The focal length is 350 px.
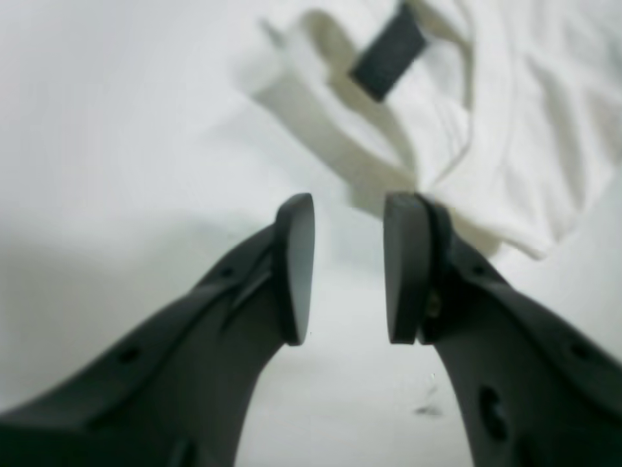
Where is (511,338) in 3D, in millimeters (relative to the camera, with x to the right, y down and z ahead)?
(38, 20, 61)

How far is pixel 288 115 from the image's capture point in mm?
212

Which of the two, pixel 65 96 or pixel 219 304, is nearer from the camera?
pixel 219 304

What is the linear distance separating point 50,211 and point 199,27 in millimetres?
143

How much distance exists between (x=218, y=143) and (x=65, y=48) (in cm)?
12.0

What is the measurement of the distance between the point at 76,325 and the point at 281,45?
20.4 centimetres

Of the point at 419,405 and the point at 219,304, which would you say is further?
the point at 419,405

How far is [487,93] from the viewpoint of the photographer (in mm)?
195

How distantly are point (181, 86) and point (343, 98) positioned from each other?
0.10m

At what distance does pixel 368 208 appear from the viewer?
19.9 centimetres

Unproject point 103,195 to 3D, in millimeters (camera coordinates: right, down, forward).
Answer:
(-122, -22, 227)

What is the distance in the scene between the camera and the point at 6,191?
23.6 cm

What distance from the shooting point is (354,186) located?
20.2 centimetres

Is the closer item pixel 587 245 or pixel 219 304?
pixel 219 304

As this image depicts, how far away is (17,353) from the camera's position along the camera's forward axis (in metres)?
0.23

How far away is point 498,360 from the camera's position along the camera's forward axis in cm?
6.5

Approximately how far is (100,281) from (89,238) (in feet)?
0.09

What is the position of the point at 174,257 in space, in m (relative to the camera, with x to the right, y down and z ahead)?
(-0.077, 0.014, 0.215)

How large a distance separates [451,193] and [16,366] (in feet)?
0.89

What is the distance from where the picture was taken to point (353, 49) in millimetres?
208

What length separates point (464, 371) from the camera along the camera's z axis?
0.257 feet
